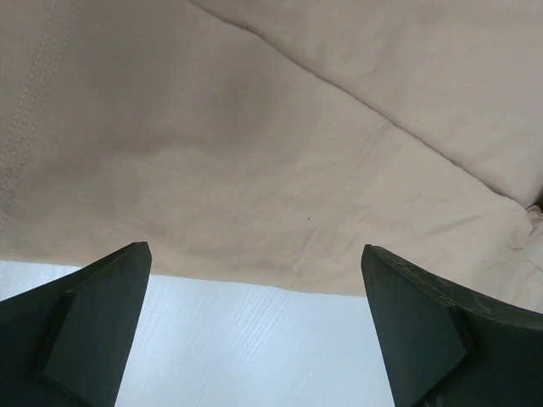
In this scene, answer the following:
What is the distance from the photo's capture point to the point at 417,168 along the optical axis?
24.4cm

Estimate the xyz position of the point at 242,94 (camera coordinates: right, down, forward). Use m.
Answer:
(-0.014, -0.050, 0.169)

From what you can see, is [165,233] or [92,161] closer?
[92,161]

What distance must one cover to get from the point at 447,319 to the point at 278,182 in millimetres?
132

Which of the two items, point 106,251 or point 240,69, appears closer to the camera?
point 240,69

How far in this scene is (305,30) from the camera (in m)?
0.16

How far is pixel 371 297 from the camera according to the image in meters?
0.14

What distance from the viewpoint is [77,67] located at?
0.448 ft

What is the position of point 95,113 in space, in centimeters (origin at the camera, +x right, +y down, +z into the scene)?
(-7.2, -3.7, 14.8)

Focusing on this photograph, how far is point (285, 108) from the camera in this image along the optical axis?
0.594 feet

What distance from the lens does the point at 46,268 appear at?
0.17 m

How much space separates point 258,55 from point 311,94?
35mm

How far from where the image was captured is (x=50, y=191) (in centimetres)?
15.7

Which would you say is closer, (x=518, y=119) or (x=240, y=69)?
(x=240, y=69)

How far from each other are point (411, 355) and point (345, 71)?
0.14m

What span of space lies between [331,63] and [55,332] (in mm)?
159

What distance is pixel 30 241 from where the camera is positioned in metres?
0.17
